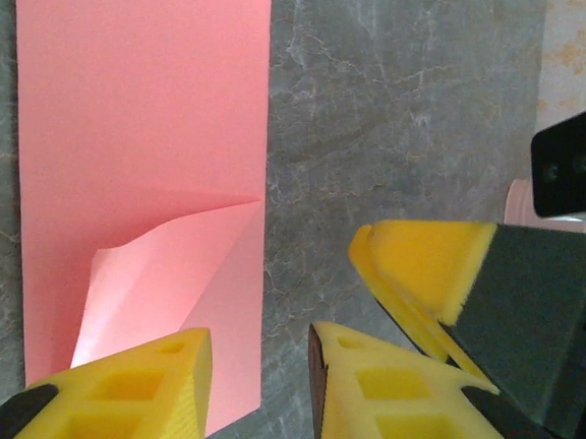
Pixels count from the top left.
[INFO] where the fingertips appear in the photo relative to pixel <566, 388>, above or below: above
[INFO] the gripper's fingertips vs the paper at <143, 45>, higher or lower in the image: lower
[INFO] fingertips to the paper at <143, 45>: 0.039 metres left, 0.060 metres up and 0.071 metres forward
